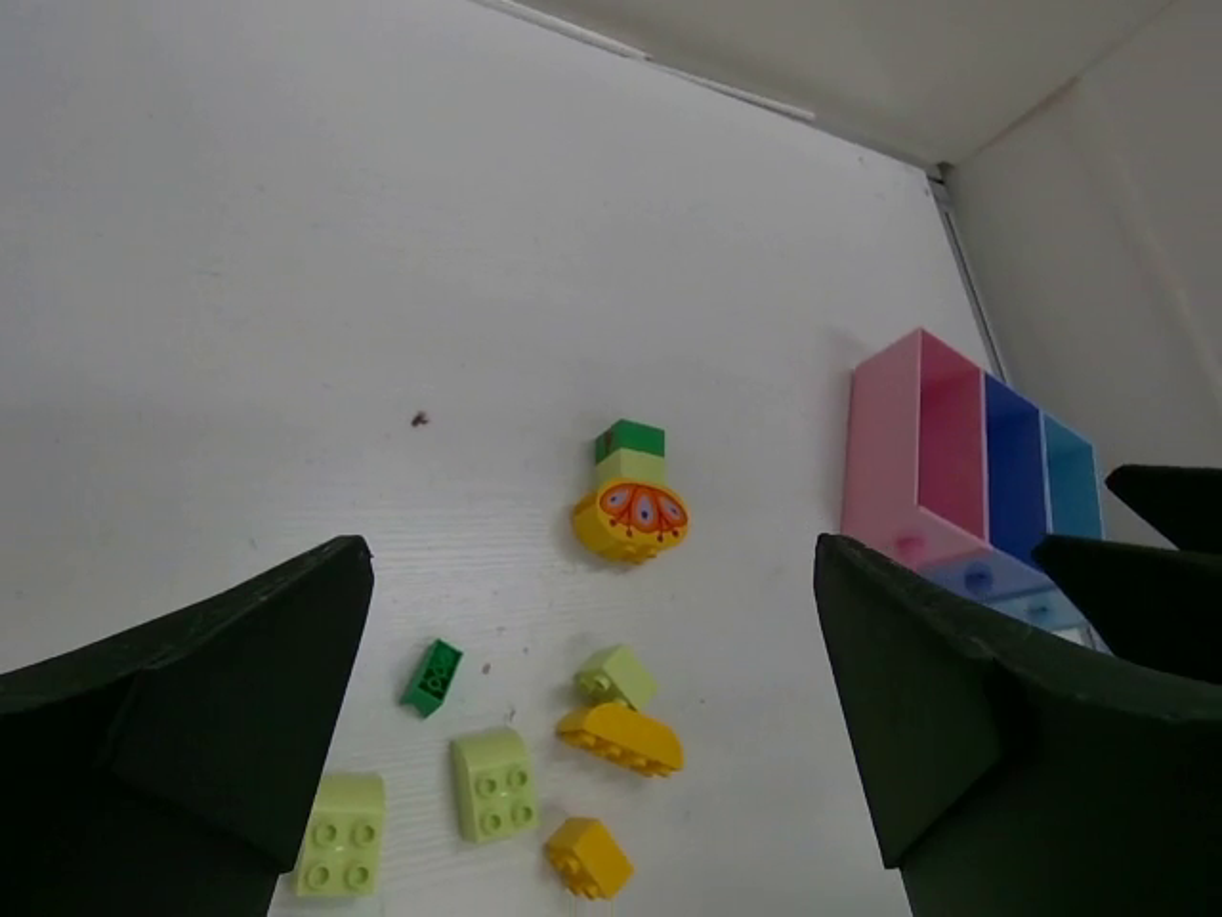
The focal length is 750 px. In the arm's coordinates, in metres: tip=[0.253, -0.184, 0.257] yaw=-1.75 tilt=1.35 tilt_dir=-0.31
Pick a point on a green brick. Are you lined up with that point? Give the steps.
Green brick: pixel (493, 774)
Spot straight below the gripper: (348, 698)
Gap right in the image ~ 0.068 m
Gap up in the image ~ -0.033 m
Image right, in the arm's axes = (cos(yaw), sin(yaw)) = (cos(-1.75), sin(-1.75)) = (-0.178, -0.984)
Image up, in the arm's axes = (-sin(yaw), cos(yaw)) = (0.984, -0.178)
Move = gap right * image right + gap up * image up = 0.068 * (-0.178, -0.984) + (-0.033) * (0.984, -0.178) = (-0.045, -0.061) m
Goal = tip + move = (0.253, -0.184) + (-0.045, -0.061) = (0.208, -0.245) m
Length of the move = sqrt((-0.045)**2 + (-0.061)**2) = 0.076 m
Lined up (within 0.02 m)? 0.076 >= 0.02, so no
